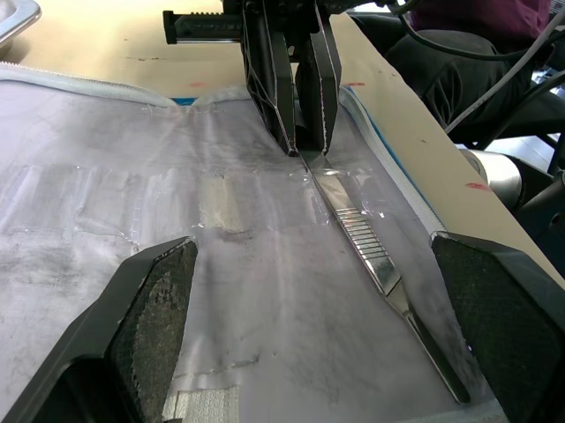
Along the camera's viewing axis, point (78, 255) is 105 millimeters out.
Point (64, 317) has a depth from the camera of 89 millimeters.
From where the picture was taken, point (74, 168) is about 133 millimeters away.
